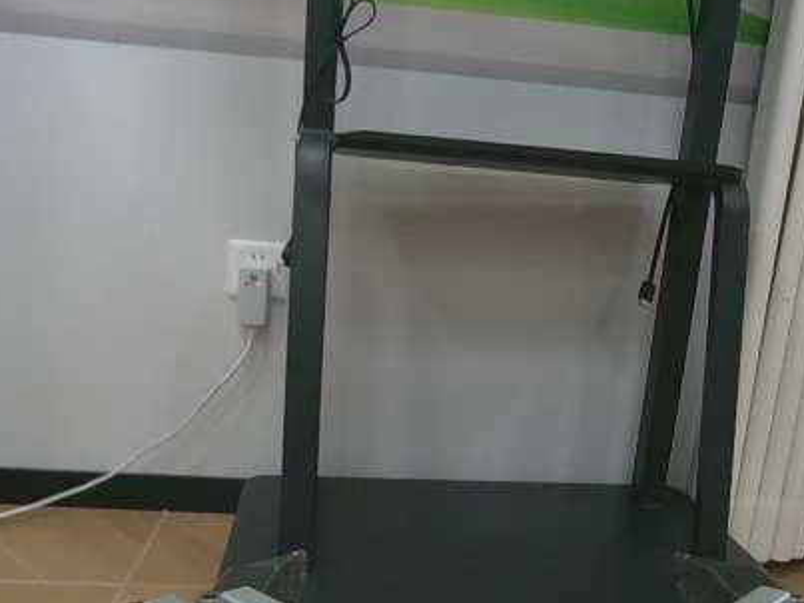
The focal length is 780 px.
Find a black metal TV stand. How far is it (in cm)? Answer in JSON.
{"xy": [579, 554], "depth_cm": 103.8}
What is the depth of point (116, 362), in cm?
118.7
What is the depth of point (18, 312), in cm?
115.4
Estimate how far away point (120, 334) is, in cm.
117.7
